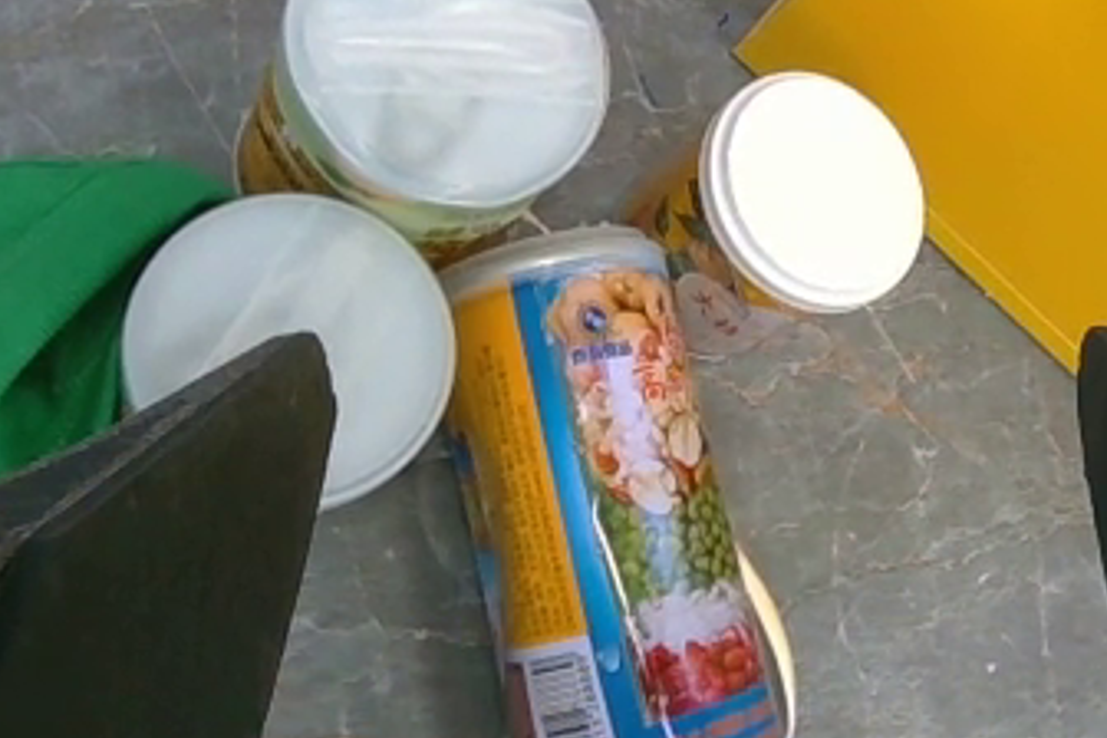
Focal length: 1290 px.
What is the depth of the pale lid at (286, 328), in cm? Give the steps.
True size ~ 6.8 cm
Edge pixels: (153, 260), (442, 409)
Size in pixels = sqrt((442 - 153)**2 + (409 - 260)**2) = 325 px
Distance from the camera = focal length * true size / size in pixels = 1290 * 6.8 / 325 = 27.0 cm
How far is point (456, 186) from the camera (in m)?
0.285
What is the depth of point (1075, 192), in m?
0.391
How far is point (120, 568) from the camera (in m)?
0.097
